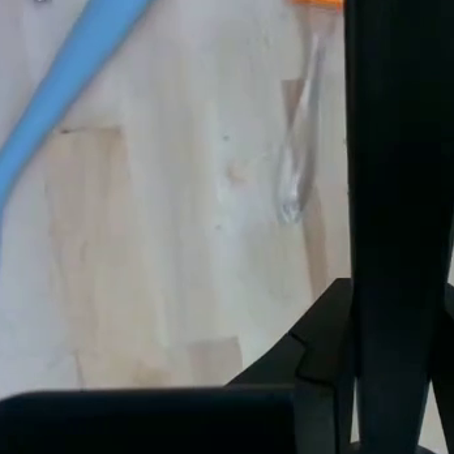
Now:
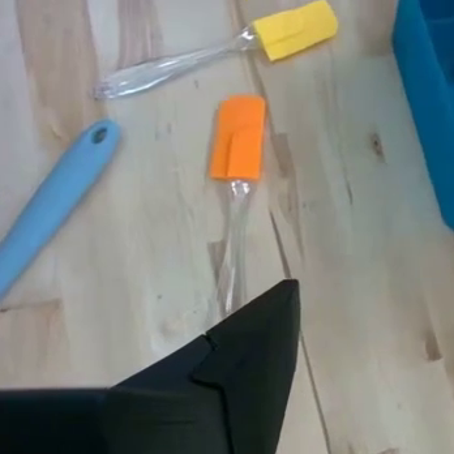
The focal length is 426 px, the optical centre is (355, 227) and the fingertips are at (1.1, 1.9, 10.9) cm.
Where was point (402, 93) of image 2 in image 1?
out of view
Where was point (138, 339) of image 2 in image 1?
[204, 181]
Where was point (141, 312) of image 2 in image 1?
[206, 152]
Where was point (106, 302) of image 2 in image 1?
[169, 136]
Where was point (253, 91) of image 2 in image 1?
out of view
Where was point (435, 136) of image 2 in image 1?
out of view
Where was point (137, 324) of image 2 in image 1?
[203, 165]
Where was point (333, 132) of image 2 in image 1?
out of view
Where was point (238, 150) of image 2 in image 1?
out of view
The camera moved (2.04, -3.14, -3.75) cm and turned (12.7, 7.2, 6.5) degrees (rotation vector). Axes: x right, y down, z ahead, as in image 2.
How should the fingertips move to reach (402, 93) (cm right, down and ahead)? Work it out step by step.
Match in image 1: out of view, so can't triangulate
Depth by eye ≈ 31.6 cm
Right of the camera = (x - centre x) · depth / focal length = (402 - 355) · 31.6 / 426 = 3.5 cm
Down from the camera = (y - centre y) · depth / focal length = (93 - 227) · 31.6 / 426 = -9.9 cm
From the fingertips = (right, down, depth) - fingertips = (3.5, -9.9, 31.6) - (1.1, 1.9, 10.9) = (2.4, -11.8, 20.7) cm
Would closing now pinch that exact spot? no
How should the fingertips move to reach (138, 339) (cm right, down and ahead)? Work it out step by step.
Match in image 1: (204, 181)
Lens distortion: small
Corrected for the turn = (204, 181) rotated by (-12.7, -7.2, -6.5) degrees = (140, 298)
Shift in y = 298 - 339 = -41 px
Pixels from centre = 298 - 227 = 71 px
Depth = (focal length · move down - pixels from centre · move ahead) / shift = (426 · (-3.14) - 71 · (-3.75)) / (-41) = (-1337.64 - (-266.25)) / (-41) = -1071.39 / (-41) = 26.1 cm
Right of the camera = (x - centre x) · depth / focal length = (138 - 355) · 26.1 / 426 = -13.3 cm
Down from the camera = (y - centre y) · depth / focal length = (339 - 227) · 26.1 / 426 = 6.9 cm
From the fingertips = (right, down, depth) - fingertips = (-13.3, 6.9, 26.1) - (1.1, 1.9, 10.9) = (-14.4, 5.0, 15.2) cm
Would closing now pinch that exact spot? no
